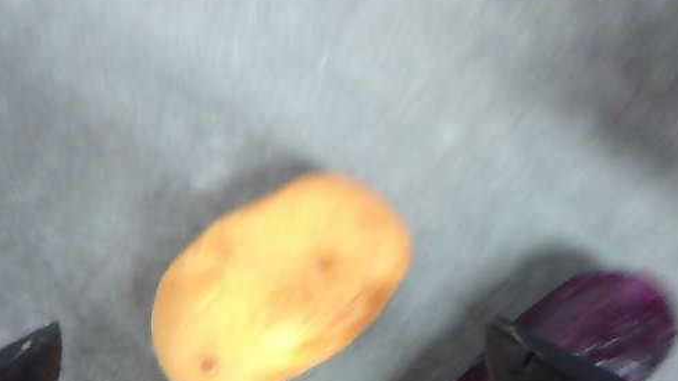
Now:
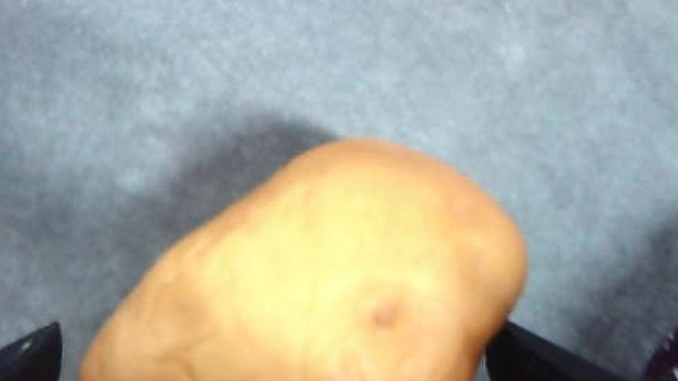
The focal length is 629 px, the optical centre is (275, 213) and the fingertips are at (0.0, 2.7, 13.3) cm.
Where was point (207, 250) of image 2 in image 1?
[237, 222]
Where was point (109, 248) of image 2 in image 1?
[181, 220]
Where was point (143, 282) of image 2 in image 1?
[201, 236]
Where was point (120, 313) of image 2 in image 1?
[187, 250]
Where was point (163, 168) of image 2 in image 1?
[219, 177]
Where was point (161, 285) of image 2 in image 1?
[211, 237]
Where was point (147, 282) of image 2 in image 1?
[202, 238]
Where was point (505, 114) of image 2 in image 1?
[436, 172]
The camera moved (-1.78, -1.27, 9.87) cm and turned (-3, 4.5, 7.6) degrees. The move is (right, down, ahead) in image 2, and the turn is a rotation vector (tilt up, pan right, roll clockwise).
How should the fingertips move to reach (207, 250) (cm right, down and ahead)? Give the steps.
Same point in image 1: (237, 222)
Lens distortion: small
With the camera's turn undone = (237, 222) rotated by (3, -4.5, -7.6) degrees = (187, 197)
Parallax in y = 197 - 250 = -53 px
Pixels from centre = 197 - 213 = -16 px
Depth = (focal length * move down - pixels from centre * move ahead) / parallax = (629 * (-1.27) - (-16) * 9.87) / (-53) = (-798.83 - (-157.92)) / (-53) = -640.91 / (-53) = 12.1 cm
Right of the camera = (x - centre x) * depth / focal length = (207 - 275) * 12.1 / 629 = -1.3 cm
Down from the camera = (y - centre y) * depth / focal length = (250 - 213) * 12.1 / 629 = 0.7 cm
Offset = (right, down, depth) - fingertips = (-1.3, 0.7, 12.1) - (0.0, 2.7, 13.3) = (-1.3, -2.0, -1.2) cm
Is that point where the fingertips would close? no
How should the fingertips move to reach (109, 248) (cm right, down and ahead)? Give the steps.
Same point in image 1: (181, 220)
Lens distortion: small
With the camera's turn undone = (181, 220) rotated by (3, -4.5, -7.6) degrees = (129, 203)
Parallax in y = 203 - 248 = -45 px
Pixels from centre = 203 - 213 = -10 px
Depth = (focal length * move down - pixels from centre * move ahead) / parallax = (629 * (-1.27) - (-10) * 9.87) / (-45) = (-798.83 - (-98.7)) / (-45) = -700.13 / (-45) = 15.6 cm
Right of the camera = (x - centre x) * depth / focal length = (109 - 275) * 15.6 / 629 = -4.1 cm
Down from the camera = (y - centre y) * depth / focal length = (248 - 213) * 15.6 / 629 = 0.9 cm
Offset = (right, down, depth) - fingertips = (-4.1, 0.9, 15.6) - (0.0, 2.7, 13.3) = (-4.1, -1.8, 2.3) cm
Is that point where the fingertips would close? no
